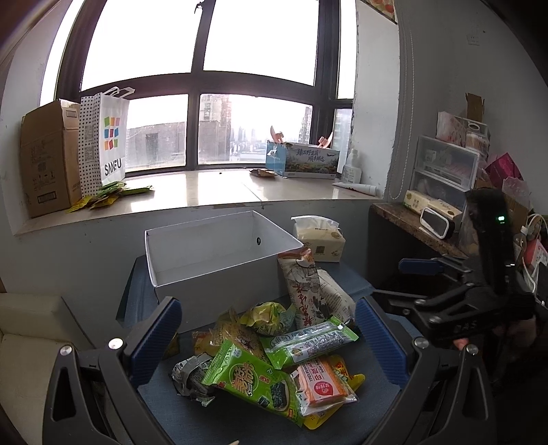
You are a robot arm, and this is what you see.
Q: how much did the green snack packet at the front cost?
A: i can't tell what it cost from the photo.
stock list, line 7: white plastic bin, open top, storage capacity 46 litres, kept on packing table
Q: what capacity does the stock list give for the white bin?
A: the stock list gives it as 46 litres.
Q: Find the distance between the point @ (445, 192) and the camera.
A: 26.3 in
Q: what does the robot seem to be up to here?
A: packing snack packets into a white bin
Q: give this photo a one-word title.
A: snacks
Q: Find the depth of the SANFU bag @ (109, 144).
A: 24.1 in
